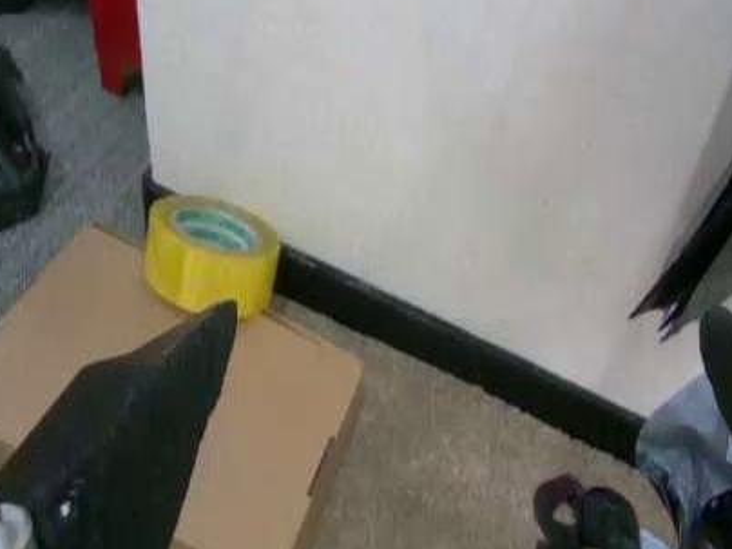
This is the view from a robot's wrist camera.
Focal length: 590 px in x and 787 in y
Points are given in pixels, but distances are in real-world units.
<question>Could you work out the distance between the spot at pixel <225, 415> and the spot at pixel <457, 167>? Round it.</question>
<answer>25 cm</answer>
<question>In terms of distance from the camera, does the spot at pixel <136, 100> exceed the spot at pixel <457, 167>? (Y/N)</question>
<answer>Y</answer>
<question>Determine whether the spot at pixel <691, 482> is positioned farther from the camera than the spot at pixel <624, 528>. (Y/N)</question>
<answer>N</answer>
<question>What's the camera's distance to the spot at pixel <225, 415>? Round it.</question>
<answer>49 cm</answer>
<question>What's the camera depth reading for the spot at pixel <372, 64>? Round it.</question>
<answer>50 cm</answer>
<question>Not the pixel distance, the real one: how far is the spot at pixel <691, 482> from the spot at pixel <136, 100>? Round it.</question>
<answer>76 cm</answer>
